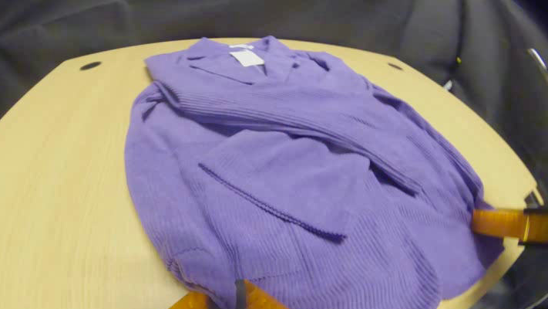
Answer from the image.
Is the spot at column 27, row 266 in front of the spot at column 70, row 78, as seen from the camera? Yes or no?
yes
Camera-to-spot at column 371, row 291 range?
14.3 cm
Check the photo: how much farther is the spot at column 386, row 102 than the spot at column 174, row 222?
25.8 cm
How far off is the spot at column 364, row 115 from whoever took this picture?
31.3 cm
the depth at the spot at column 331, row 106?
31.2 cm
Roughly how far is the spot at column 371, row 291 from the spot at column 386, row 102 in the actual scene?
37.6 cm
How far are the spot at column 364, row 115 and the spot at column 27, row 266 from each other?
41.8 cm
